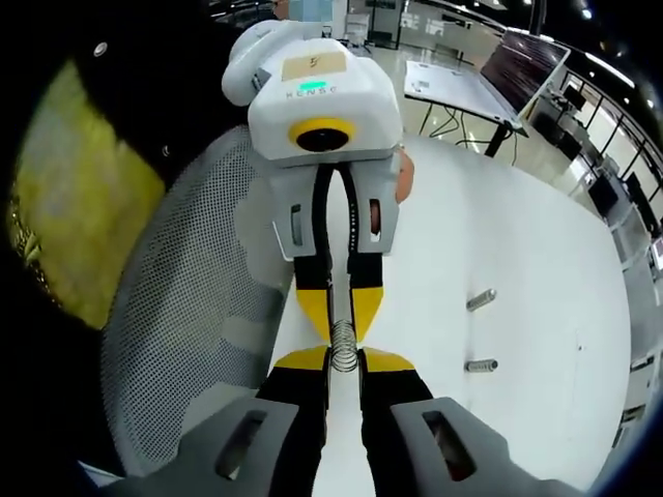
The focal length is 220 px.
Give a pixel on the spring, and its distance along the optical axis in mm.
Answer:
(342, 347), 123 mm

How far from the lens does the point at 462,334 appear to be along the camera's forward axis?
249 millimetres

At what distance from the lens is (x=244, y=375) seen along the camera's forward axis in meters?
0.233

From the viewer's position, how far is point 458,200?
36.2 cm

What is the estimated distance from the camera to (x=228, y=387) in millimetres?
203

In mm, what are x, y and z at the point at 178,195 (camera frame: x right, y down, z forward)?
(-154, -55, 162)

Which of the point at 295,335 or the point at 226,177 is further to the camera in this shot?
the point at 295,335

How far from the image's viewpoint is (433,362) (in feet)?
0.764

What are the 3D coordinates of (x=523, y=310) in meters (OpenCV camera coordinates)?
(0.301, 0.094, 0.260)

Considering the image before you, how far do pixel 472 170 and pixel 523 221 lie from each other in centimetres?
16.4

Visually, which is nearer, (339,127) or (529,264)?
(339,127)

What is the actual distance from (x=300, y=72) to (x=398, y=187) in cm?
9.3

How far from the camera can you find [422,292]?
10.96 inches

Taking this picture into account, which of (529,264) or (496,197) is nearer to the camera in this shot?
(529,264)

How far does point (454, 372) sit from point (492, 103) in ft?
1.792

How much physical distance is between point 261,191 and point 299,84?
209mm

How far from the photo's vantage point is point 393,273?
0.955 feet

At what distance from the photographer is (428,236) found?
1.052 feet
